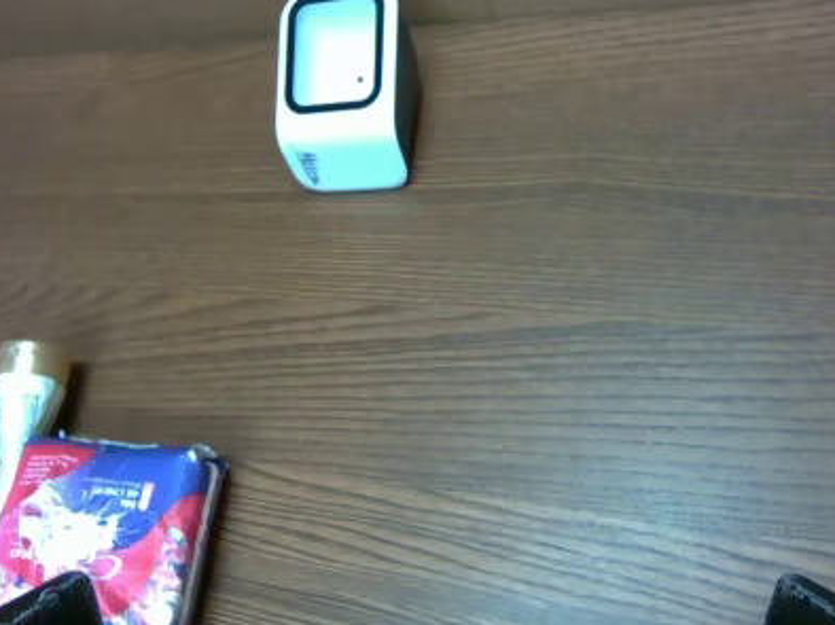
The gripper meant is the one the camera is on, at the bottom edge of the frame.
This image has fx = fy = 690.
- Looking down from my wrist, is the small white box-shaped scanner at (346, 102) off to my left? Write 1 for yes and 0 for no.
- 1
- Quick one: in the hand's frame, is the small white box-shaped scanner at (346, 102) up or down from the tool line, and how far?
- Go 0.037 meters up.
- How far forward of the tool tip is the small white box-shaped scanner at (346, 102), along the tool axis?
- 0.424 meters more.
